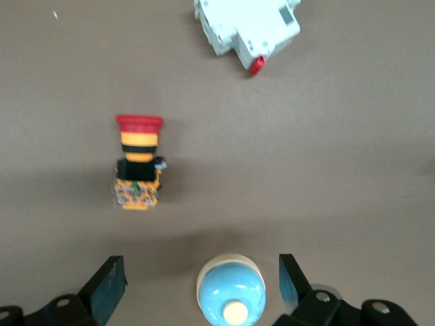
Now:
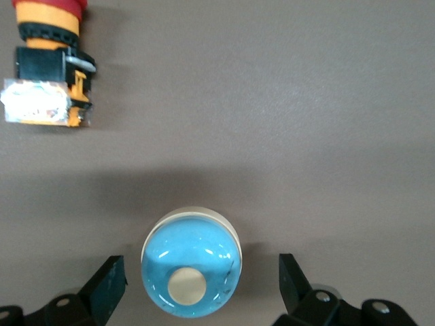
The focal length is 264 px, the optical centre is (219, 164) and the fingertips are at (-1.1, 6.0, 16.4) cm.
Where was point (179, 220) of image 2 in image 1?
[224, 266]
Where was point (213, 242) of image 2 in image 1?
[248, 281]
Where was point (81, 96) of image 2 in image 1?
[158, 184]
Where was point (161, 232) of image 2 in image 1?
[213, 276]
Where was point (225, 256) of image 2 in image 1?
[256, 289]
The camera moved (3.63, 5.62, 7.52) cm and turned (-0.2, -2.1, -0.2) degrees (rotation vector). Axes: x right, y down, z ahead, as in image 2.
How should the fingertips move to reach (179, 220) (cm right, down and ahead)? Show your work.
Same point in image 1: (224, 266)
Lens distortion: small
Without the rotation = (224, 266) rotated by (0.2, 2.1, 0.2) degrees = (233, 265)
Parallax in x = 233 - 179 = 54 px
Pixels from centre = 233 - 219 = 14 px
Depth = (focal length × move right - pixels from centre × move ahead) / parallax = (264 × 3.63 - 14 × 7.52) / 54 = (958.32 - 105.28) / 54 = 853.04 / 54 = 15.8 cm
Right of the camera = (x - centre x) × depth / focal length = (179 - 219) × 15.8 / 264 = -2.4 cm
Down from the camera = (y - centre y) × depth / focal length = (220 - 164) × 15.8 / 264 = 3.4 cm
Offset = (right, down, depth) - fingertips = (-2.4, 3.4, 15.8) - (-1.1, 6.0, 16.4) = (-1.3, -2.6, -0.6) cm
Between the fingers? no
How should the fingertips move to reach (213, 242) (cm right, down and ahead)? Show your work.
Same point in image 1: (248, 281)
Lens distortion: small
Without the rotation = (248, 281) rotated by (0.2, 2.1, 0.2) degrees = (257, 281)
Parallax in x = 257 - 213 = 44 px
Pixels from centre = 257 - 219 = 38 px
Depth = (focal length × move right - pixels from centre × move ahead) / parallax = (264 × 3.63 - 38 × 7.52) / 44 = (958.32 - 285.76) / 44 = 672.56 / 44 = 15.3 cm
Right of the camera = (x - centre x) × depth / focal length = (213 - 219) × 15.3 / 264 = -0.3 cm
Down from the camera = (y - centre y) × depth / focal length = (242 - 164) × 15.3 / 264 = 4.5 cm
Offset = (right, down, depth) - fingertips = (-0.3, 4.5, 15.3) - (-1.1, 6.0, 16.4) = (0.8, -1.5, -1.1) cm
Between the fingers? maybe
